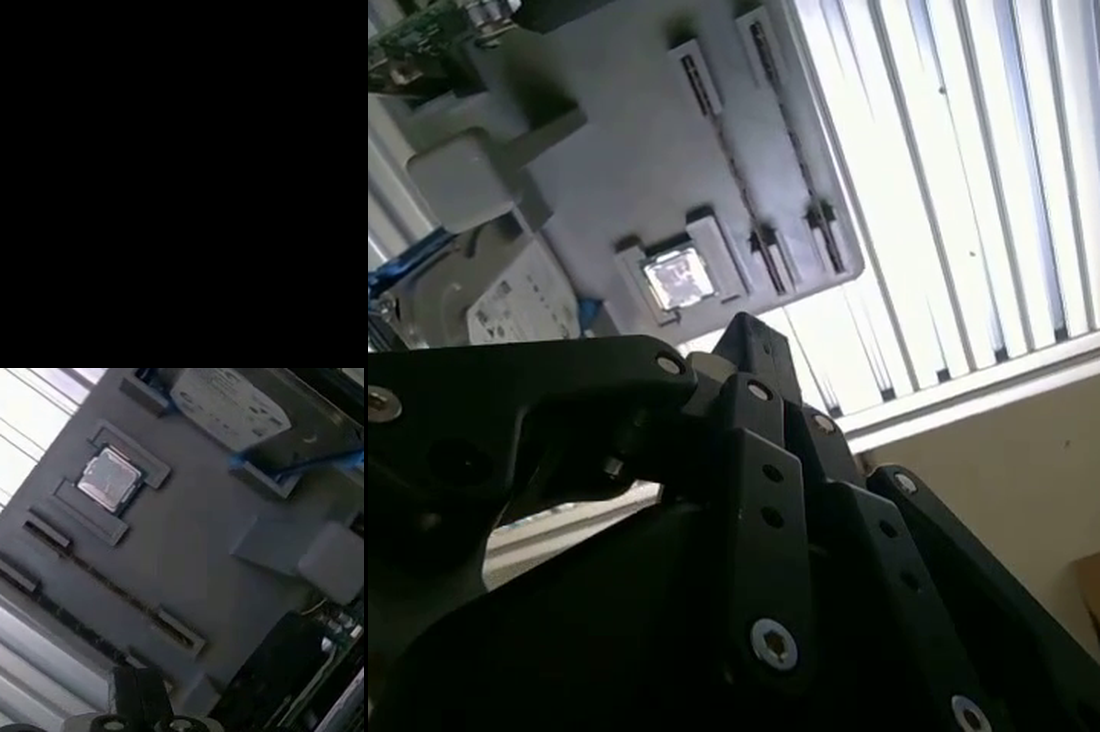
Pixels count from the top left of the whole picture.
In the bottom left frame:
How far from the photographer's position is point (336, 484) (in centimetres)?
39.6

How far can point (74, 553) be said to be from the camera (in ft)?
1.195

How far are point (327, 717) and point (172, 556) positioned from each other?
136 millimetres

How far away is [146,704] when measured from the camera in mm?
134

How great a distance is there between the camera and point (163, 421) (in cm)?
36.9

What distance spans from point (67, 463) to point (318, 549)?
7.14 inches

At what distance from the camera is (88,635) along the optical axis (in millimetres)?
371

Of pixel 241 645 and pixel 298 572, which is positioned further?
pixel 241 645

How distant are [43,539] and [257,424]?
14.7cm

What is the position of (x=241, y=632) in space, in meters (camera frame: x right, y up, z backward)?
(0.039, -0.056, -0.390)

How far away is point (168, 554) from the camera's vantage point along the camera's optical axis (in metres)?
0.378

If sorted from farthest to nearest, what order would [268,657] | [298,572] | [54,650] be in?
[54,650]
[268,657]
[298,572]

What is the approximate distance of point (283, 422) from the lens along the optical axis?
27.5 cm

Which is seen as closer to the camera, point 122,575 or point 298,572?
point 298,572

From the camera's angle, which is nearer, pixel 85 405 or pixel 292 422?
pixel 292 422

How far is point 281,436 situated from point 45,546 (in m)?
0.164

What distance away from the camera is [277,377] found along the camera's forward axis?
9.33 inches

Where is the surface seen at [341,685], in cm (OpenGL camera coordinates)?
(9.7, -8.4, -36.4)

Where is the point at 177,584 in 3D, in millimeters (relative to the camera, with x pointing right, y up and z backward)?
(-4, -23, -380)

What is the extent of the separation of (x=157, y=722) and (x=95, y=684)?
27.5 cm

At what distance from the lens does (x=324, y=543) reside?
25.2cm

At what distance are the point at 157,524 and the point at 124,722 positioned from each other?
10.45 inches

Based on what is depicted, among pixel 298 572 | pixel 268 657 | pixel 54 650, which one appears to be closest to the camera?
pixel 298 572
